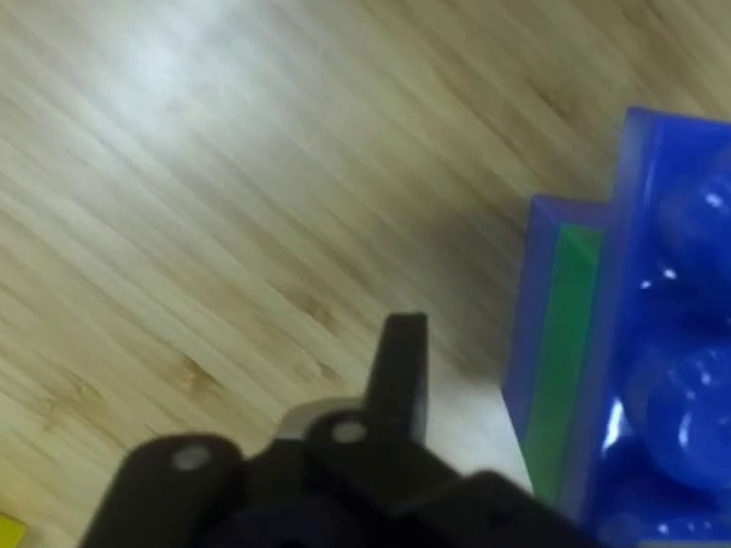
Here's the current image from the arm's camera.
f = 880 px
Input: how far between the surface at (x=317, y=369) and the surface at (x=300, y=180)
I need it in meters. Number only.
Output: 0.055
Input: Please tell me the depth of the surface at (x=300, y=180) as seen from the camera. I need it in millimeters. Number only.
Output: 243
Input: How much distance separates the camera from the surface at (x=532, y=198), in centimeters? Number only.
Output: 23.8
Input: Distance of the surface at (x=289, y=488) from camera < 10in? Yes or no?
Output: yes
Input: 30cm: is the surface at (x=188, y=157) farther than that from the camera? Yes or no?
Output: no
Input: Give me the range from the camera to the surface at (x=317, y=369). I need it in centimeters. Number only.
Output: 25.8
